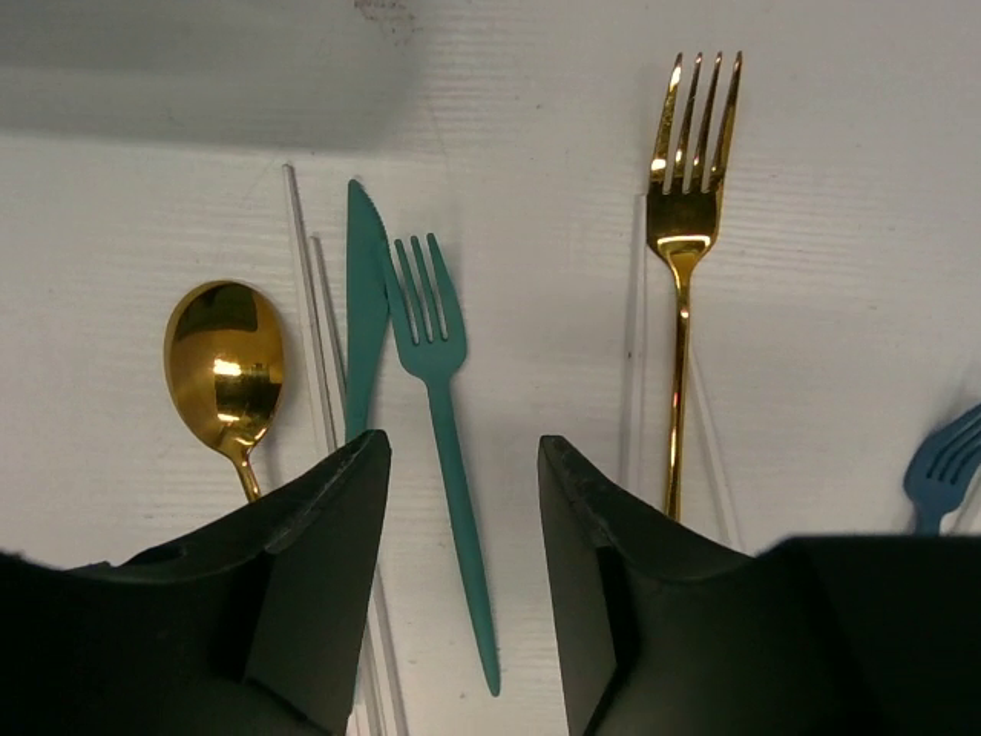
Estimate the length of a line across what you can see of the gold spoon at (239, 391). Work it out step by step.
True size ≈ 3.6 cm
Endpoints: (169, 391), (281, 391)
Apparent size = 281 − 169 = 112 px
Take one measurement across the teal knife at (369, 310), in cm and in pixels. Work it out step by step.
True size ≈ 1.3 cm
Endpoints: (346, 310), (387, 310)
Apparent size = 387 − 346 = 41 px
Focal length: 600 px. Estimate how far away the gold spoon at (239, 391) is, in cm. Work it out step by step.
Distance from the camera = focal length × true size ÷ apparent size = 600 × 3.6 ÷ 112 = 19.3 cm
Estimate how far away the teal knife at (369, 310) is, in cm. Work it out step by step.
Distance from the camera = focal length × true size ÷ apparent size = 600 × 1.3 ÷ 41 = 19.0 cm
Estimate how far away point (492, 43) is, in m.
0.175
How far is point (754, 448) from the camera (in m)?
0.209
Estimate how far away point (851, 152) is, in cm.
18.4
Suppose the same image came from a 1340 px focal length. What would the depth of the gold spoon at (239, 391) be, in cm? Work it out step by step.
Distance from the camera = focal length × true size ÷ apparent size = 1340 × 3.6 ÷ 112 = 43.1 cm
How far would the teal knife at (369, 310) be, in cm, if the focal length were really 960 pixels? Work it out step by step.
Distance from the camera = focal length × true size ÷ apparent size = 960 × 1.3 ÷ 41 = 30.4 cm
